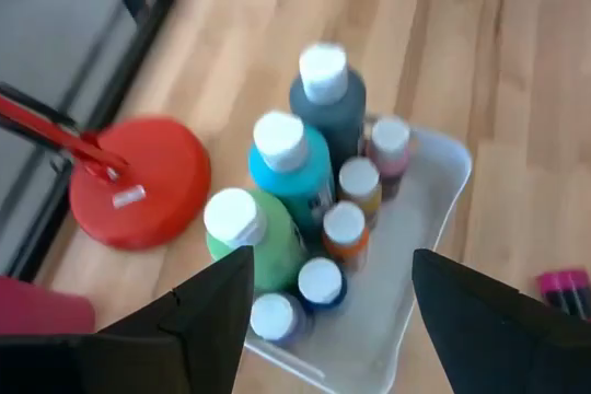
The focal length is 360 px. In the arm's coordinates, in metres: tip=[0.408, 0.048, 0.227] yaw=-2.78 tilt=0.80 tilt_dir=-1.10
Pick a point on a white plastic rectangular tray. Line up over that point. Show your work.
White plastic rectangular tray: pixel (431, 207)
Spot straight below the gripper: (346, 331)
Offset right in the picture ≈ 0.085 m
Offset up in the picture ≈ 0.105 m
Picture right, in the arm's axes = (cos(yaw), sin(yaw)) = (cos(-2.78), sin(-2.78)) = (-0.935, -0.354)
Picture up, in the arm's axes = (-sin(yaw), cos(yaw)) = (0.354, -0.935)
Move = offset right × picture right + offset up × picture up = 0.085 × (-0.935, -0.354) + 0.105 × (0.354, -0.935) = (-0.042, -0.128) m
New position = tip + move = (0.408, 0.048) + (-0.042, -0.128) = (0.366, -0.080) m
Distance to move = √((-0.042)² + (-0.128)²) = 0.135 m
Lined up to begin with (within 0.02 m)? 0.135 ≥ 0.02, so no
